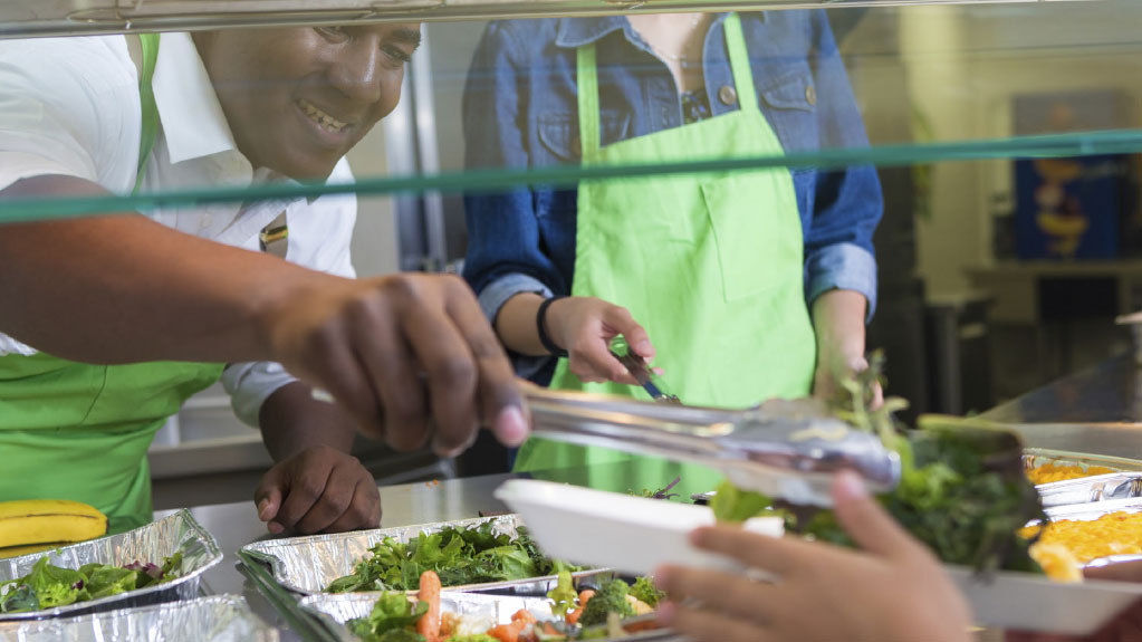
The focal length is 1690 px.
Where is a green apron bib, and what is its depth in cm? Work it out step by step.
Position in the image: (690, 270)
Endpoints: (680, 487), (731, 13)
Span in pixels = √((731 − 680)² + (487 − 13)²) = 477 px
Physical span ≈ 53.6 cm
Distance from the camera = focal length × physical span / span in pixels = 1690 × 53.6 / 477 = 189.9 cm
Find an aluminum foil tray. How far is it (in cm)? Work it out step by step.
Position in the image: (355, 546)
Endpoints: (242, 549), (605, 571)
Span in pixels = √((605 − 242)² + (571 − 549)²) = 364 px
Physical span ≈ 31.2 cm
Distance from the camera = focal length × physical span / span in pixels = 1690 × 31.2 / 364 = 144.9 cm
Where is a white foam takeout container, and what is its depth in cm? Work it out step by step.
Position in the image: (614, 526)
Endpoints: (496, 496), (779, 535)
Span in pixels = √((779 − 496)² + (535 − 496)²) = 286 px
Physical span ≈ 17.2 cm
Distance from the camera = focal length × physical span / span in pixels = 1690 × 17.2 / 286 = 101.6 cm
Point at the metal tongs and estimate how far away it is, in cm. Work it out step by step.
Position in the image: (726, 440)
Endpoints: (530, 405), (896, 467)
Span in pixels = √((896 − 530)² + (467 − 405)²) = 371 px
Physical span ≈ 21.6 cm
Distance from the camera = focal length × physical span / span in pixels = 1690 × 21.6 / 371 = 98.4 cm
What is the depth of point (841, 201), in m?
1.938
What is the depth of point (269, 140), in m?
1.192
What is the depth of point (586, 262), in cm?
188.6
